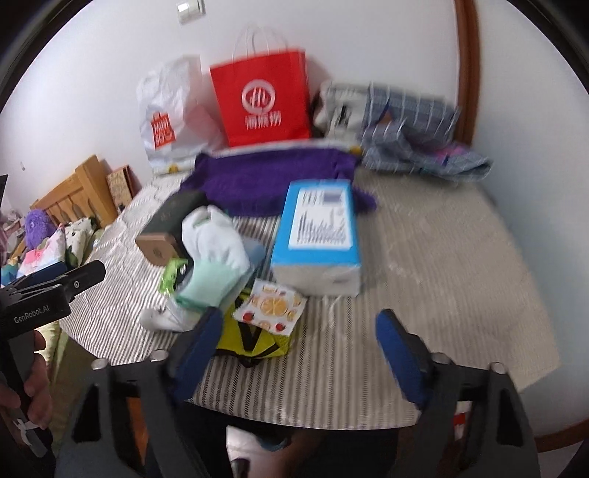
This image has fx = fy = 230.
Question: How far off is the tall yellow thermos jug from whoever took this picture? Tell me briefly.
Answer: I can't tell, because I don't see any tall yellow thermos jug.

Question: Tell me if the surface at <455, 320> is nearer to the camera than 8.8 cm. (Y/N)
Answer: N

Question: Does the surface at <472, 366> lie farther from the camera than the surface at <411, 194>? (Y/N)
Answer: N

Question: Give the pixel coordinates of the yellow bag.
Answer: <254, 339>

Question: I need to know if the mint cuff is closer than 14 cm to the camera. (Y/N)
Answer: N

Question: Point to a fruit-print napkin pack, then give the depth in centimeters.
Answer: <270, 303>, 22.2 cm

